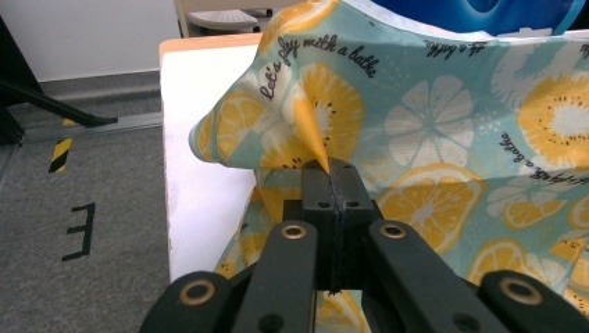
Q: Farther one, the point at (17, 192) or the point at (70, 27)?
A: The point at (70, 27)
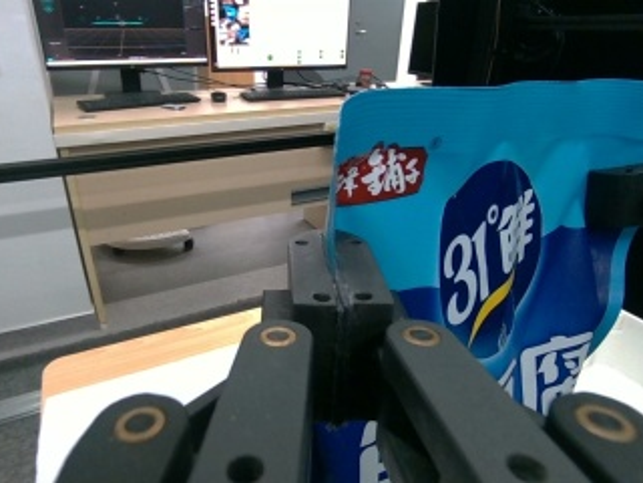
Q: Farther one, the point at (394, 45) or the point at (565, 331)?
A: The point at (394, 45)
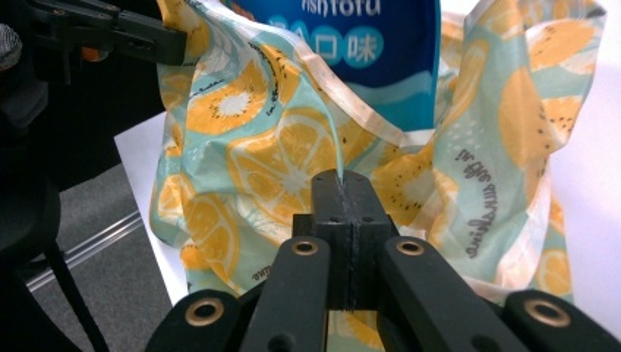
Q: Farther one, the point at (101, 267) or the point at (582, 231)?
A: The point at (101, 267)
